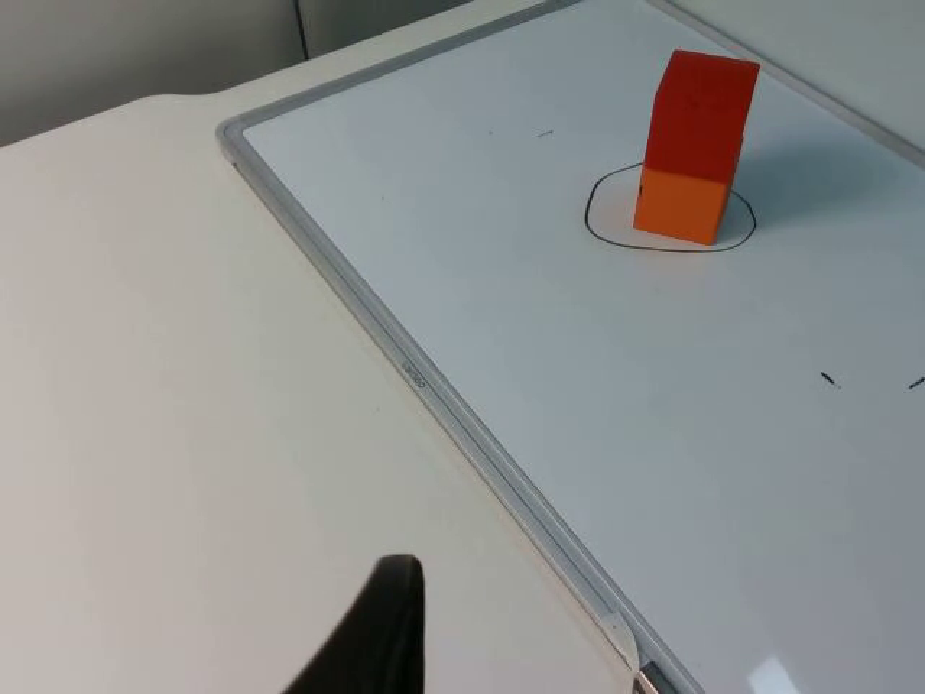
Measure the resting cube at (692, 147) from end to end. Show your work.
Actual span ≈ 10.7 cm
Endpoints: (672, 236), (713, 55)
Span in pixels = √((713 − 672)² + (236 − 55)²) = 186 px
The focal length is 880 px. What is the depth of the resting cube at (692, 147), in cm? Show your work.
Distance = focal length × actual span / span in pixels = 880 × 10.7 / 186 = 50.6 cm
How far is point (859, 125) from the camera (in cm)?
63.4
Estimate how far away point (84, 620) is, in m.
0.412
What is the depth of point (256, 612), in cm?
41.2
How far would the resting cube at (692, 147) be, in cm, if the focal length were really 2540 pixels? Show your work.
Distance = focal length × actual span / span in pixels = 2540 × 10.7 / 186 = 146.1 cm
